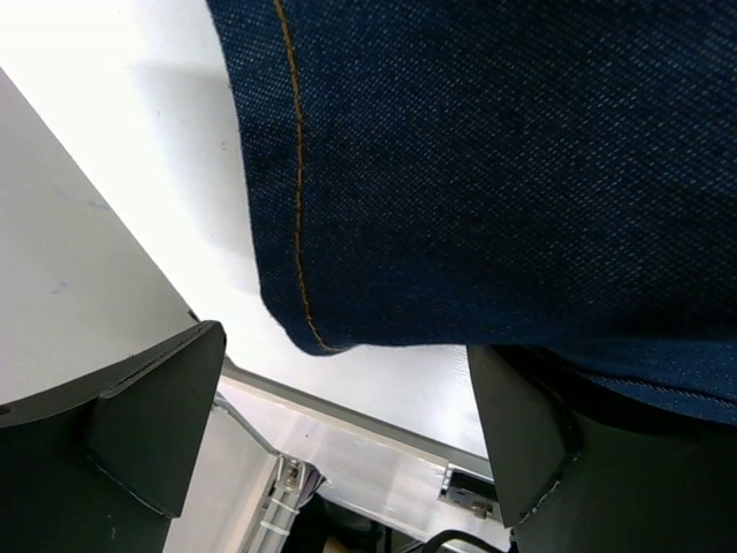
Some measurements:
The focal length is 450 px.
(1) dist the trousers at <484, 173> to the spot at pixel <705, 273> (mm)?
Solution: 40mm
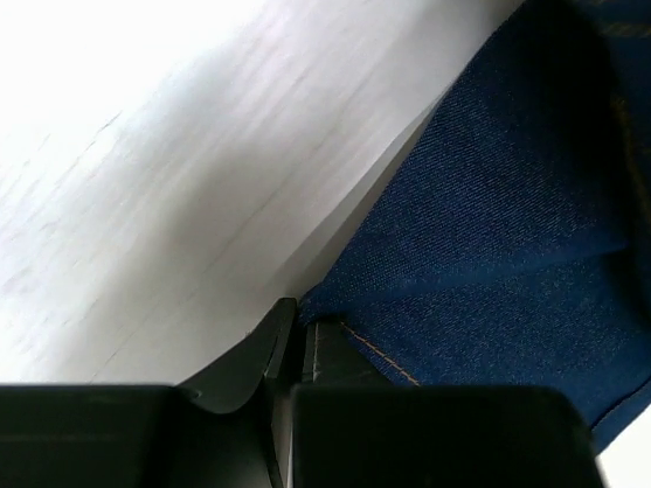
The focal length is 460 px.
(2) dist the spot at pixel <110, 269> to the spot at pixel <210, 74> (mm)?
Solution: 59mm
